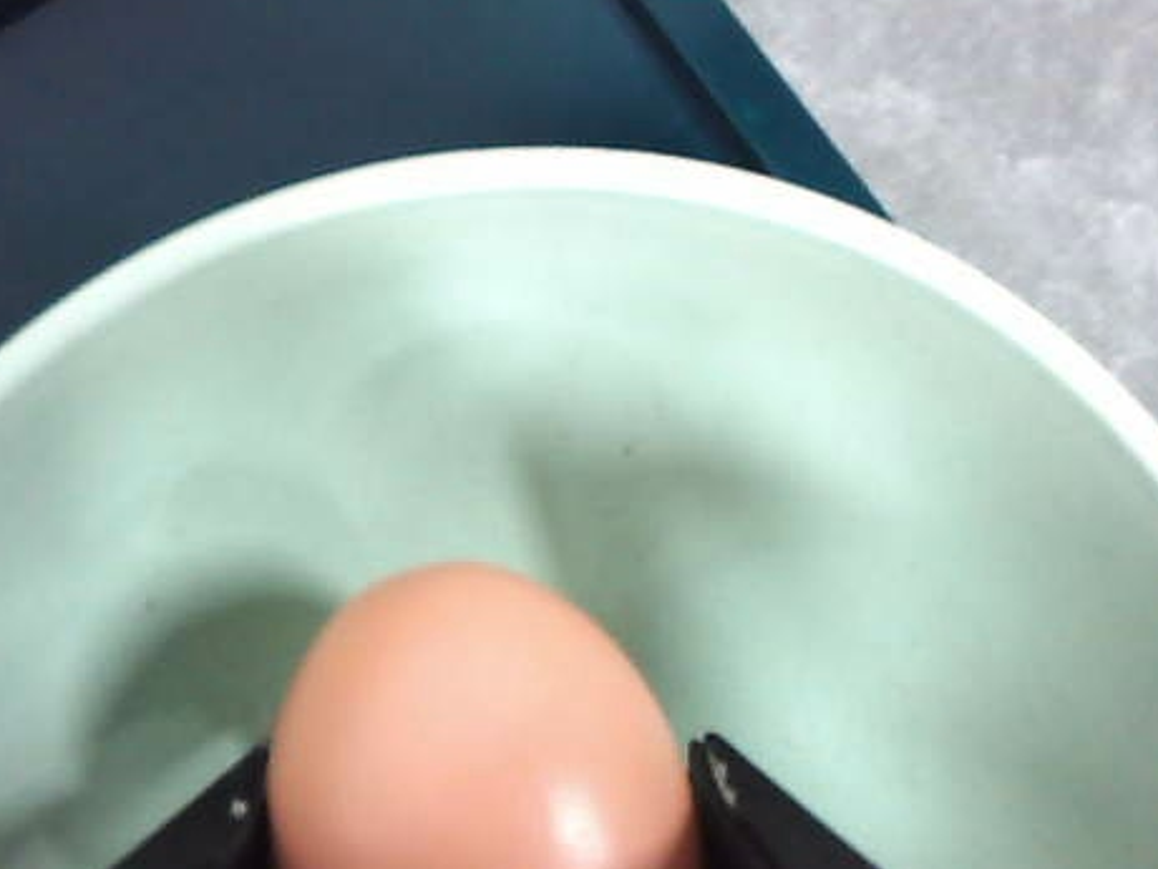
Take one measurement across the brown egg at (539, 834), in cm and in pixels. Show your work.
Actual span ≈ 3.8 cm
Edges: (274, 842), (692, 830)
Span in pixels = √((692 − 274)² + (842 − 830)²) = 418 px
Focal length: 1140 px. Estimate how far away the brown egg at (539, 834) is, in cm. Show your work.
Distance from the camera = focal length × actual span ÷ span in pixels = 1140 × 3.8 ÷ 418 = 10.4 cm
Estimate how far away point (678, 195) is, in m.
0.100
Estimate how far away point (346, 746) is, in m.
0.103
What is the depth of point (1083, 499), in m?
0.108
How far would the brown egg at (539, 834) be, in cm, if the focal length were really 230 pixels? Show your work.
Distance from the camera = focal length × actual span ÷ span in pixels = 230 × 3.8 ÷ 418 = 2.1 cm
